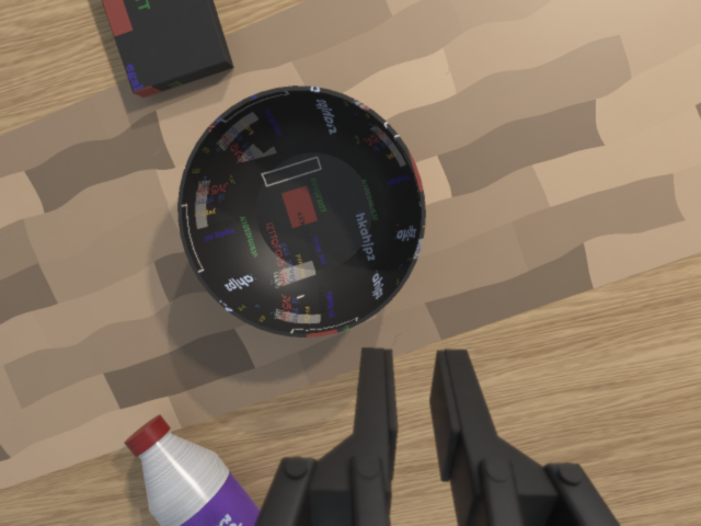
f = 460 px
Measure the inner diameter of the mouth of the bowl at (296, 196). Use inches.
5.8
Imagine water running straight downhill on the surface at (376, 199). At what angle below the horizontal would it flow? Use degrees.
37
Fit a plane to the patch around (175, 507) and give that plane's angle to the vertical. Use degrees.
81
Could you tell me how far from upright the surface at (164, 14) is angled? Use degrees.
90
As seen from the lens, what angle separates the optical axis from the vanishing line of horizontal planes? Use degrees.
80
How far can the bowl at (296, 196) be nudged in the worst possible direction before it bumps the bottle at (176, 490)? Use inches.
4.6
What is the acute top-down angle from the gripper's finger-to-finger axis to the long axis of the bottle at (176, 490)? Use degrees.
54
